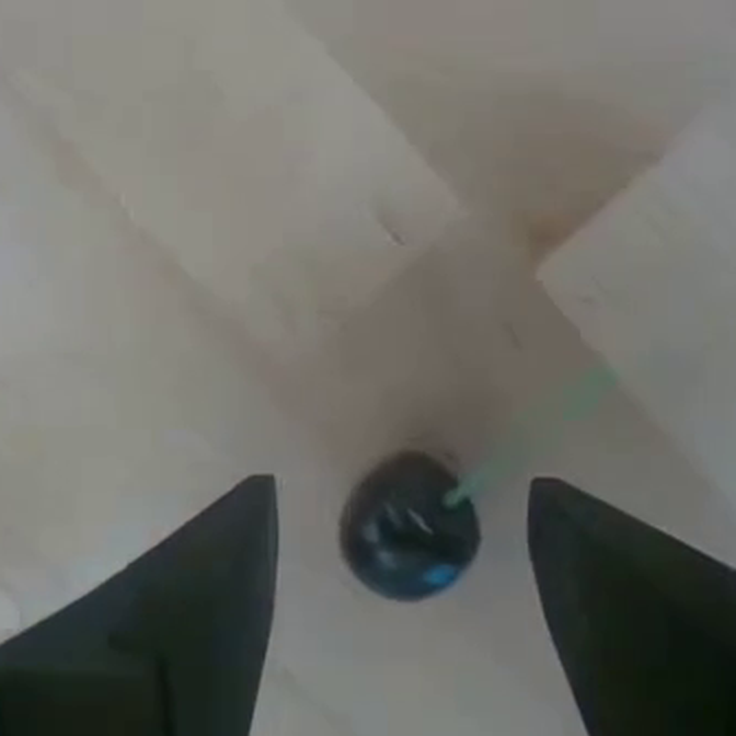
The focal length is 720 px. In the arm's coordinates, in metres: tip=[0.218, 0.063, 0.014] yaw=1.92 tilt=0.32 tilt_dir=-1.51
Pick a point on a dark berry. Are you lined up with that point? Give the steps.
Dark berry: at (406, 526)
Going straight down, the gripper lands at: (437, 475)
Offset right in the picture: about -0.004 m
Offset up in the picture: about -0.007 m
Picture right, in the arm's axes = (cos(yaw), sin(yaw)) = (cos(1.92), sin(1.92)) = (-0.342, 0.940)
Picture up, in the arm's axes = (-sin(yaw), cos(yaw)) = (-0.940, -0.342)
Move = offset right * picture right + offset up * picture up = -0.004 * (-0.342, 0.940) + (-0.007) * (-0.940, -0.342) = (0.008, -0.001) m
Goal = tip + move = (0.218, 0.063) + (0.008, -0.001) = (0.226, 0.062) m
Length of the move = sqrt(0.008^2 + (-0.001)^2) = 0.008 m
Lined up (within 0.02 m)? 0.008 < 0.02, so yes
